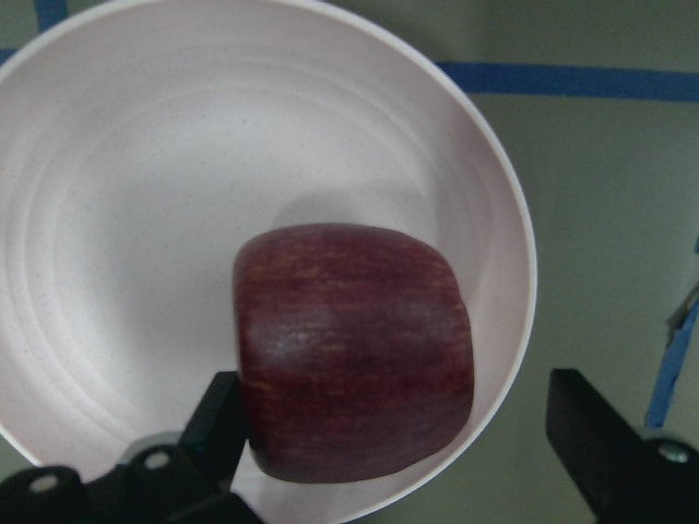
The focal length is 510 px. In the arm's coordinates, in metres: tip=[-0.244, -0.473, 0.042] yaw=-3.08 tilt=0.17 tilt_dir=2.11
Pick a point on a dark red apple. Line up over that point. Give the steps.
Dark red apple: pixel (355, 355)
Spot straight below the gripper: (395, 384)
Offset right in the image ~ -0.013 m
Offset up in the image ~ 0.028 m
Image right, in the arm's axes = (cos(yaw), sin(yaw)) = (cos(-3.08), sin(-3.08)) = (-0.998, -0.062)
Image up, in the arm's axes = (-sin(yaw), cos(yaw)) = (0.062, -0.998)
Move = offset right * image right + offset up * image up = -0.013 * (-0.998, -0.062) + 0.028 * (0.062, -0.998) = (0.015, -0.027) m
Goal = tip + move = (-0.244, -0.473) + (0.015, -0.027) = (-0.229, -0.500) m
Length of the move = sqrt(0.015**2 + (-0.027)**2) = 0.031 m
Lined up to begin with (within 0.02 m)? 0.031 >= 0.02, so no
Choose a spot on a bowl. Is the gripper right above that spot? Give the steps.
Bowl: pixel (173, 130)
Spot straight below the gripper: (395, 384)
Offset right in the image ~ -0.069 m
Offset up in the image ~ 0.074 m
Image right, in the arm's axes = (cos(yaw), sin(yaw)) = (cos(-3.08), sin(-3.08)) = (-0.998, -0.062)
Image up, in the arm's axes = (-sin(yaw), cos(yaw)) = (0.062, -0.998)
Move = offset right * image right + offset up * image up = -0.069 * (-0.998, -0.062) + 0.074 * (0.062, -0.998) = (0.073, -0.070) m
Goal = tip + move = (-0.244, -0.473) + (0.073, -0.070) = (-0.171, -0.543) m
Length of the move = sqrt(0.073**2 + (-0.070)**2) = 0.101 m
Lined up (within 0.02 m)? 0.101 >= 0.02, so no
